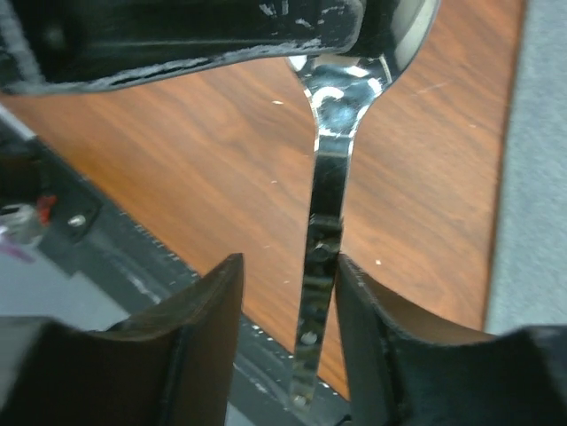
Question: Can you tell how far point (230, 294) is from the camera? Reply in plain English.
Answer: It's about 4.4 in away.

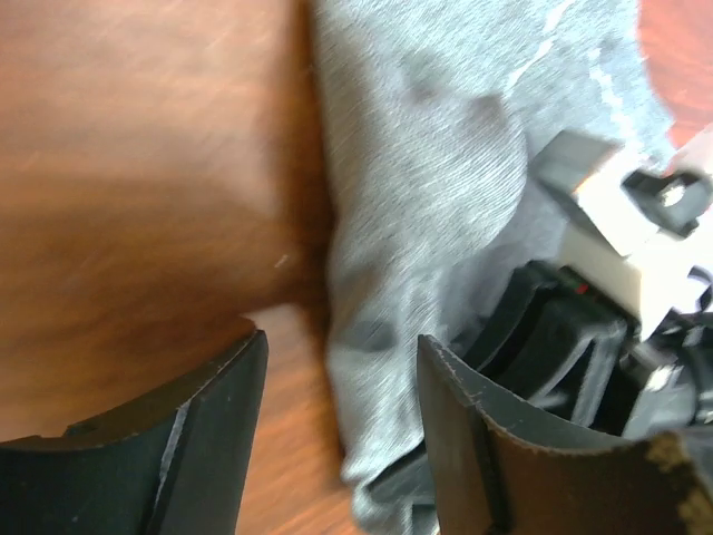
Question: Can you tell how far point (586, 339) is from the camera? Reply in plain English.
Answer: It's about 6.2 in away.

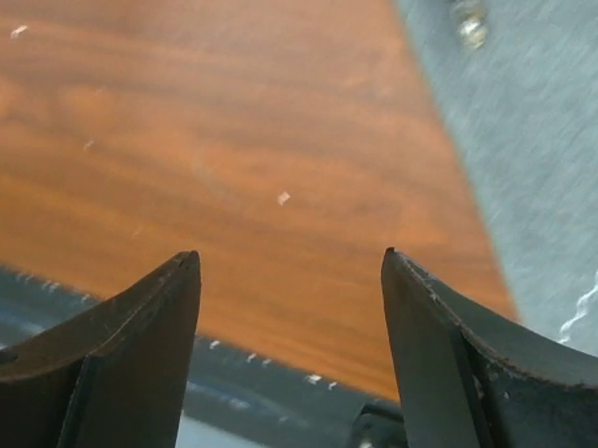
Question: Can you tell how far point (331, 42) is from the camera? Reply in plain English.
Answer: It's about 11.6 in away.

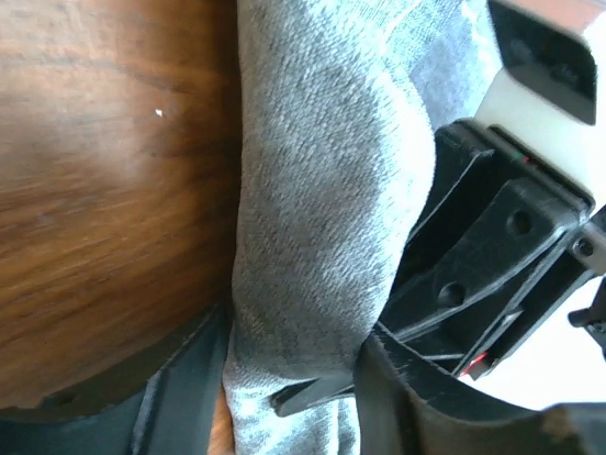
Question: Can you tell how far point (52, 100) is from the camera? Reply in plain English.
Answer: It's about 3.3 in away.

